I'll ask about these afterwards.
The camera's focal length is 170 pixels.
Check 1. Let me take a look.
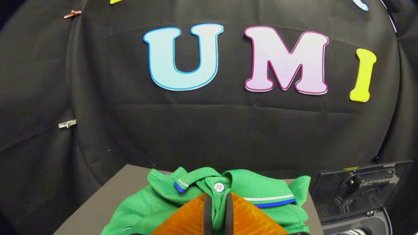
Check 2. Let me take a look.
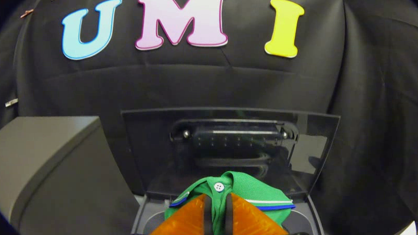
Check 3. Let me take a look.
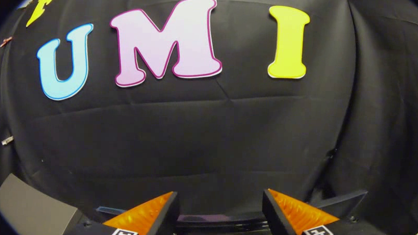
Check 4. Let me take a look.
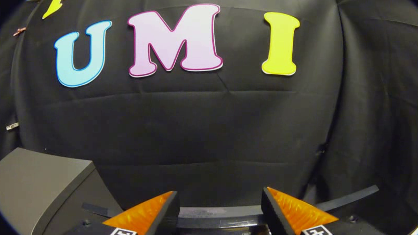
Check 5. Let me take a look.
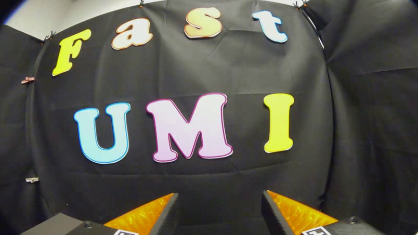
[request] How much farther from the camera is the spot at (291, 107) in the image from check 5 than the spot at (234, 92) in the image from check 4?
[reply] 11.0 centimeters.
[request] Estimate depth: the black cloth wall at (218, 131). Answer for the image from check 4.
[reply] 68.0 centimeters.
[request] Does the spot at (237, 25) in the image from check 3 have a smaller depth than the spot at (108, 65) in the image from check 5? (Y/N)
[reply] Y.
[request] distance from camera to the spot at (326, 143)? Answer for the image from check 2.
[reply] 26.2 centimeters.
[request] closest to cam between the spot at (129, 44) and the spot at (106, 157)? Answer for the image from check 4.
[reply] The spot at (129, 44).
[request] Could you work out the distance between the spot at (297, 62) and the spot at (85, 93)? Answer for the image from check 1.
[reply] 103.2 centimeters.
